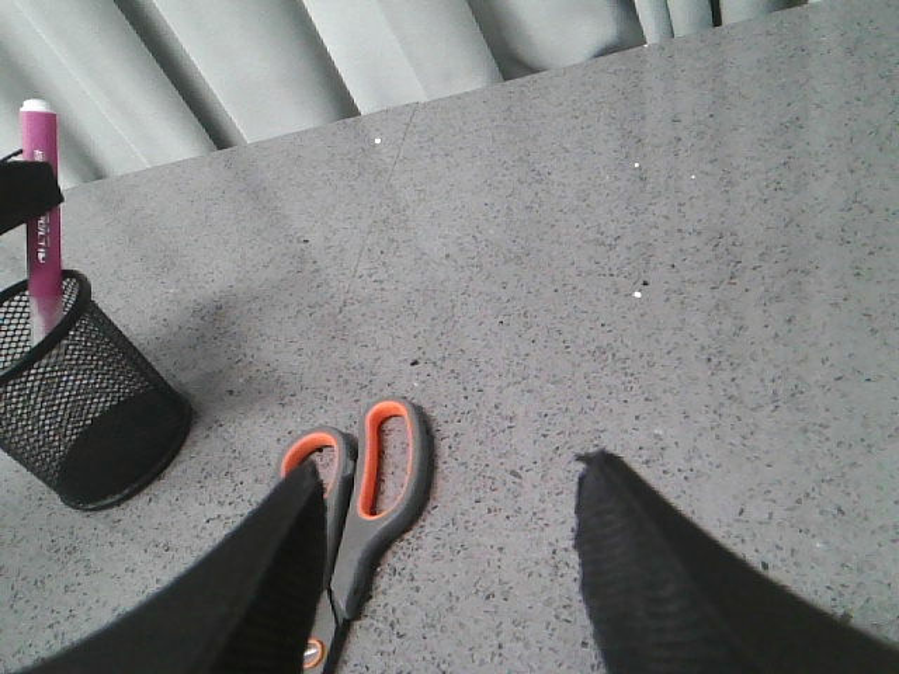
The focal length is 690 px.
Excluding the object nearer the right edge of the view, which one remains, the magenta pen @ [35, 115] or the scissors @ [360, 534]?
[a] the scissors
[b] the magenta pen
b
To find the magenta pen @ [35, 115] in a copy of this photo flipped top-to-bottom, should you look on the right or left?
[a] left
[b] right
a
